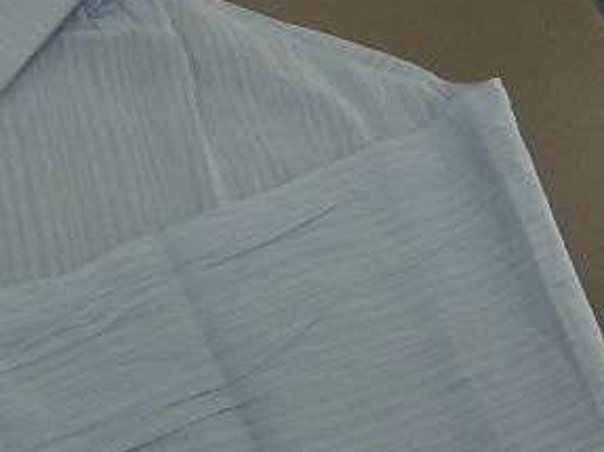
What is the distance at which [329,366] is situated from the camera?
0.35m

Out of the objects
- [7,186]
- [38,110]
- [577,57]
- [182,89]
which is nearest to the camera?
[7,186]

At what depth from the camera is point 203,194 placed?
36.6 cm

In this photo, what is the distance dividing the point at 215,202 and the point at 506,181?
0.459 feet

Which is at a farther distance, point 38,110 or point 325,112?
point 325,112

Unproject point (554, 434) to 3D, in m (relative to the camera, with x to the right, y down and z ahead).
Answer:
(0.094, 0.078, 0.376)

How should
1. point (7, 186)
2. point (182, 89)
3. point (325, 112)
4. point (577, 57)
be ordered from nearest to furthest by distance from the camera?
point (7, 186) → point (182, 89) → point (325, 112) → point (577, 57)

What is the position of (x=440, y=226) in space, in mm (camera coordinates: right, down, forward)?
(57, 0, 409)

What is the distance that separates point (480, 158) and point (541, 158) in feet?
0.13

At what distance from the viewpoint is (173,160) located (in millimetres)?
368

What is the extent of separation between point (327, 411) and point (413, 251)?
8.5 cm

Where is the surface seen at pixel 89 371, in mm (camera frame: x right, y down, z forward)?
(-68, 47, 311)

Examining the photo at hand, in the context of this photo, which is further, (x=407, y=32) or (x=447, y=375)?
(x=407, y=32)

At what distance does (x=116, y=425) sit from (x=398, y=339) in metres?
0.12

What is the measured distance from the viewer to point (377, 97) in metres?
0.43

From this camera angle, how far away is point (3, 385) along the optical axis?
295 mm

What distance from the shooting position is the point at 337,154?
40.7 cm

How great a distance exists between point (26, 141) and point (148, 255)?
0.199ft

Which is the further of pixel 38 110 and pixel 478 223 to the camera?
pixel 478 223

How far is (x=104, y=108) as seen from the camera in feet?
1.21

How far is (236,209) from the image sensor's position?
1.209 ft

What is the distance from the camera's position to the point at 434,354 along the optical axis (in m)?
0.37

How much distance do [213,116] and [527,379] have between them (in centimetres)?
15.9
